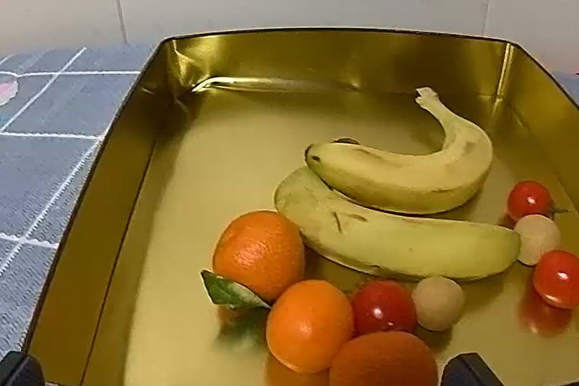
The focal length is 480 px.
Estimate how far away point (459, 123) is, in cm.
27.6
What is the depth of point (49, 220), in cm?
27.8
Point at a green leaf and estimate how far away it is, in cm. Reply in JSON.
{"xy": [229, 294], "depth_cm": 20.0}
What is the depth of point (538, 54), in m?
0.417
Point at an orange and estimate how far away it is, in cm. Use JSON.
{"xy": [312, 318], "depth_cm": 17.8}
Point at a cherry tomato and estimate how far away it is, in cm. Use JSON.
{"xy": [562, 280], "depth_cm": 18.7}
